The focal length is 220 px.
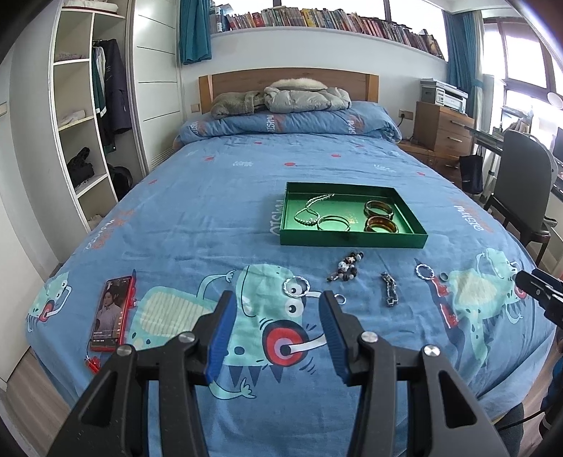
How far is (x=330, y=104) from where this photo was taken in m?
1.278

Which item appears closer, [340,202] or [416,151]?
[340,202]

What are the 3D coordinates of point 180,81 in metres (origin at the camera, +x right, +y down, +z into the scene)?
(-0.920, -1.374, 1.534)

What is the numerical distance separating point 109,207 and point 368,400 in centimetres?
153.9

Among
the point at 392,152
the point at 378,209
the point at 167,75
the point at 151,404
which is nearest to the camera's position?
the point at 151,404

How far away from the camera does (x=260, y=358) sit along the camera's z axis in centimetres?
24.2

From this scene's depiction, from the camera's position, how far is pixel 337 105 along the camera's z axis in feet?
4.240

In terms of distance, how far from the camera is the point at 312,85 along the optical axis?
1.337m

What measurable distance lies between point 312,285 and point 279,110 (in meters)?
1.283

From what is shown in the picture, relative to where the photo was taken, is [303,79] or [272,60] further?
[272,60]

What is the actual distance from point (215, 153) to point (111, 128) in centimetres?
76.6

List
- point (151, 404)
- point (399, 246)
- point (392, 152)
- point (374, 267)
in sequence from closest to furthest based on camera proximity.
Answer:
point (151, 404), point (374, 267), point (399, 246), point (392, 152)

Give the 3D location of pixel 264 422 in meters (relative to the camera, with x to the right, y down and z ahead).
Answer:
(-0.018, 0.220, 0.175)

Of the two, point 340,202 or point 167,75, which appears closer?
point 340,202

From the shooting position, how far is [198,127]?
1.294 meters

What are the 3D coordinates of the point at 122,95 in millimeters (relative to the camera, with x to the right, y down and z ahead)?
(-997, -860, 918)

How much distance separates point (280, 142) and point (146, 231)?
2.861 feet

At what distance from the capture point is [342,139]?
4.050 ft

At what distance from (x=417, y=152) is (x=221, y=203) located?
1710mm

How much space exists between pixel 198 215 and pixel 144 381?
488mm

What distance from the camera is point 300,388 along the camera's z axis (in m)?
0.208

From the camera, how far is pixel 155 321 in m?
0.278

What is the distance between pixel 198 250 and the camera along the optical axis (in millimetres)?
404
